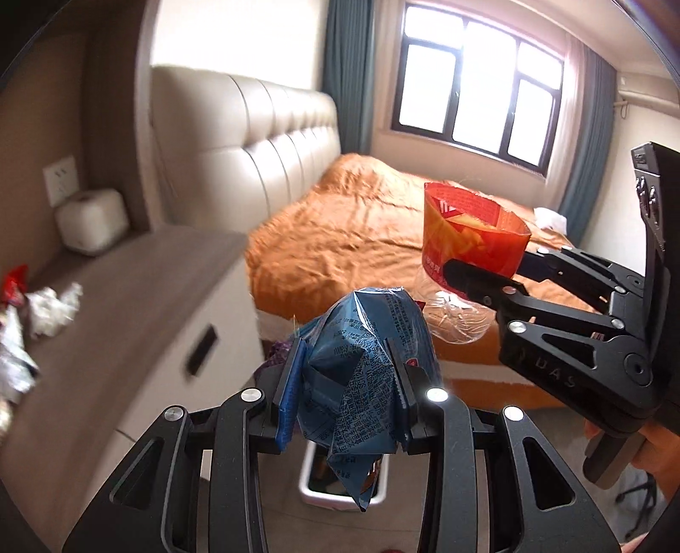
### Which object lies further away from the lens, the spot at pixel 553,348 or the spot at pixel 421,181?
the spot at pixel 421,181

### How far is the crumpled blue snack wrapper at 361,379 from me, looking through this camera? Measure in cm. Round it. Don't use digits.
nine centimetres

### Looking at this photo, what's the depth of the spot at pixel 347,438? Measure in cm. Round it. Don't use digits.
eight centimetres

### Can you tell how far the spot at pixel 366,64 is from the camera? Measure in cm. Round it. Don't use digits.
one hundred fifty-six centimetres

